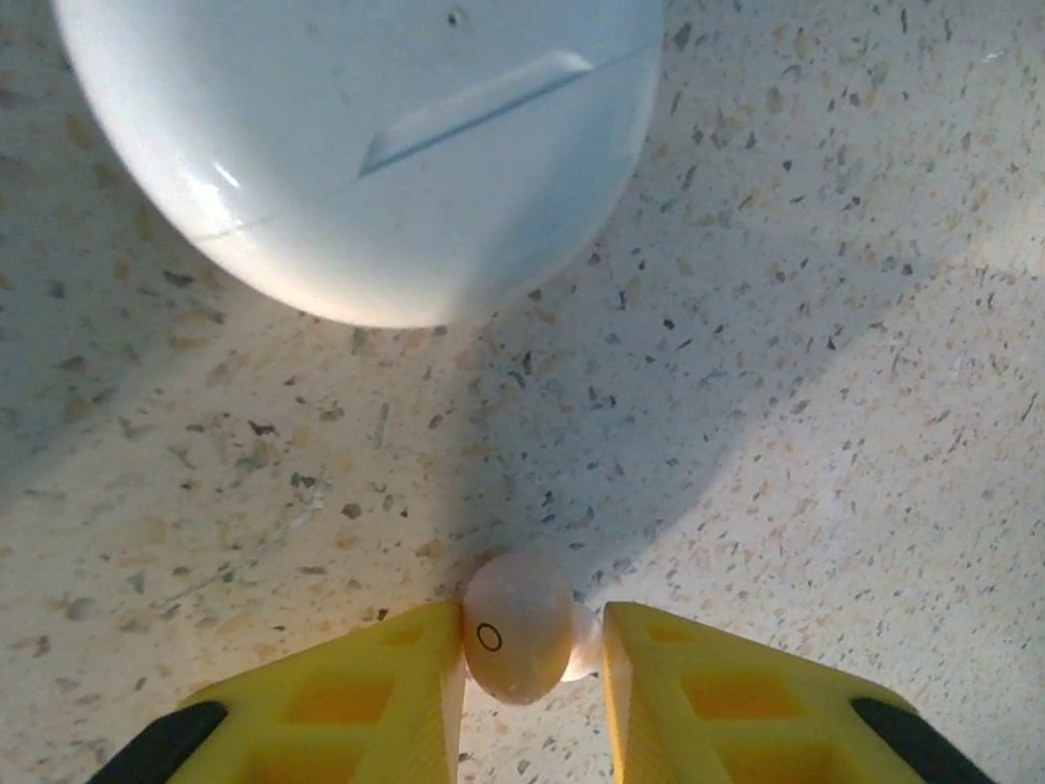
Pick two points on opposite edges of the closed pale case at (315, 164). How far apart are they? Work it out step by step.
Actual size ~ 4.4 cm
Opposite edges: (123, 164), (635, 164)
Size in the image = 635 - 123 = 512 px
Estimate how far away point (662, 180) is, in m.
0.087
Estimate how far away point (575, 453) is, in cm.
9.5
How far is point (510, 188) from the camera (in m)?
0.054
